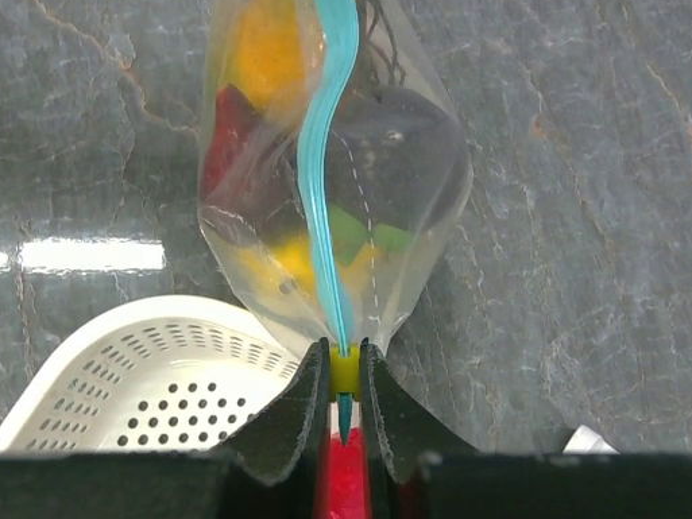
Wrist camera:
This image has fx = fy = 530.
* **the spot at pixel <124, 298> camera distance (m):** 0.345
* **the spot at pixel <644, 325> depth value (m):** 0.410
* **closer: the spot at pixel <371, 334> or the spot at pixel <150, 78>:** spot at pixel <371, 334>
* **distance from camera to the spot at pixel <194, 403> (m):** 0.335
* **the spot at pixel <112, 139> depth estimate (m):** 0.365
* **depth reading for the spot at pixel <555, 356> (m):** 0.391
